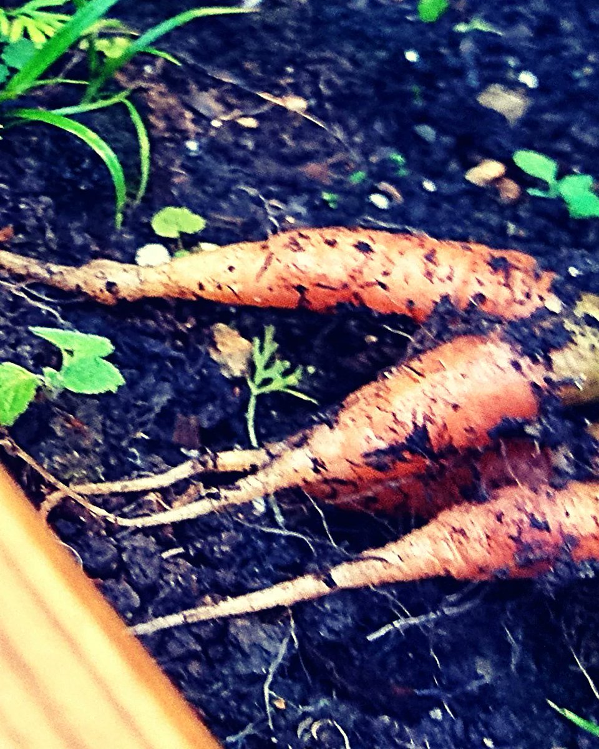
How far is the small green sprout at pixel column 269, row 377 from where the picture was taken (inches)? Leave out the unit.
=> 11.2
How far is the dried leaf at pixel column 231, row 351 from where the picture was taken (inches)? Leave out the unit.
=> 11.3
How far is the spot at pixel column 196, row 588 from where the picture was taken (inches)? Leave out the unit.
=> 10.3
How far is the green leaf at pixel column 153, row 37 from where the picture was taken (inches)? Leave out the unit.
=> 12.4
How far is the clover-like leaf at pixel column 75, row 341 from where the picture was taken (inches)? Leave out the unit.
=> 11.1
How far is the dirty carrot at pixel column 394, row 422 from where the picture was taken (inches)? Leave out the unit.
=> 11.2
